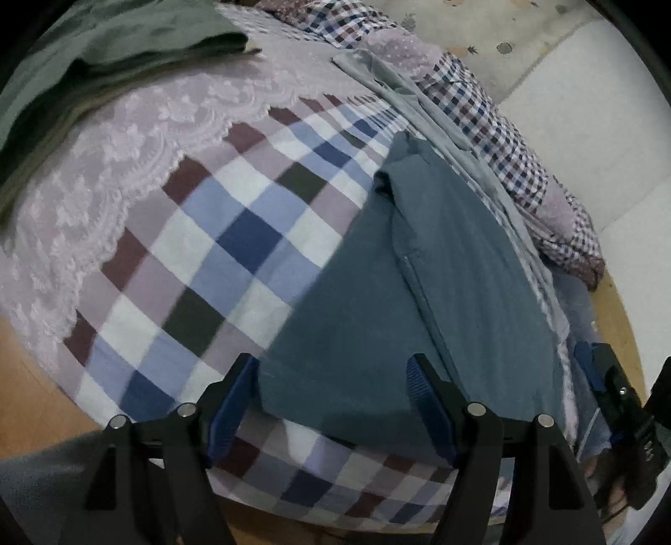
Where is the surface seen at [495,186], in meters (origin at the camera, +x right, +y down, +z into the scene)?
(0.451, -0.285, 0.558)

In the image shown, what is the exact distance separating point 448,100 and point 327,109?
0.708 m

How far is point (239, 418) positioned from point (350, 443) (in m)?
0.073

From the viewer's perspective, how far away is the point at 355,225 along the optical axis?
0.138m

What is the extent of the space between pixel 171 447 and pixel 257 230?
0.097 meters

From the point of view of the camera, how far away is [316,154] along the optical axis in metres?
0.155

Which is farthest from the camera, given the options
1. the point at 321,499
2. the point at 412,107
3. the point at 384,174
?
the point at 412,107

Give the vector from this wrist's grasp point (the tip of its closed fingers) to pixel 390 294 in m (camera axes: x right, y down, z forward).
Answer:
(0.033, -0.033, 0.005)

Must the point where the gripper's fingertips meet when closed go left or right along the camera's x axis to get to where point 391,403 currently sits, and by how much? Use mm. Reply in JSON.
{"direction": "right", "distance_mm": 33}

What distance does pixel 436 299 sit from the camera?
0.487 ft

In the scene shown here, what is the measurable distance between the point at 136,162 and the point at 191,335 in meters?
0.093

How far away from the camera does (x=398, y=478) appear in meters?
0.134

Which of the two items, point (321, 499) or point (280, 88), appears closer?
point (321, 499)

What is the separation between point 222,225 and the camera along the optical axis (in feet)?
0.358

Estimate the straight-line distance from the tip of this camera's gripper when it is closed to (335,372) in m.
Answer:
0.012

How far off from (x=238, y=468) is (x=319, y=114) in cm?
25.5

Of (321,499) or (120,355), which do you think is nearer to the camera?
(120,355)

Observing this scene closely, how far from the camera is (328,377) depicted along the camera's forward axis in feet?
0.388

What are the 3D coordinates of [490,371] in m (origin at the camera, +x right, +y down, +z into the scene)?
(0.130, 0.065, 0.172)

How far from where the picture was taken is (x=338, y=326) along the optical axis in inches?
4.81

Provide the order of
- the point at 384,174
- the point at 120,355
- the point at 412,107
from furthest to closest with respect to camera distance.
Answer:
the point at 412,107 > the point at 384,174 > the point at 120,355

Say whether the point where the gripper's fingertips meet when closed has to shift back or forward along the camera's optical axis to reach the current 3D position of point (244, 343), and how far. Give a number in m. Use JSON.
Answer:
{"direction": "back", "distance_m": 0.019}

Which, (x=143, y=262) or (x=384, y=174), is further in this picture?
(x=384, y=174)

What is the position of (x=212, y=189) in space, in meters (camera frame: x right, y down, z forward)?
(-0.057, -0.049, 0.109)

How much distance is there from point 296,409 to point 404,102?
592 mm

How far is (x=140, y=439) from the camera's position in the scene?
0.183 ft

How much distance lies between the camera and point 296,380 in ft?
0.371
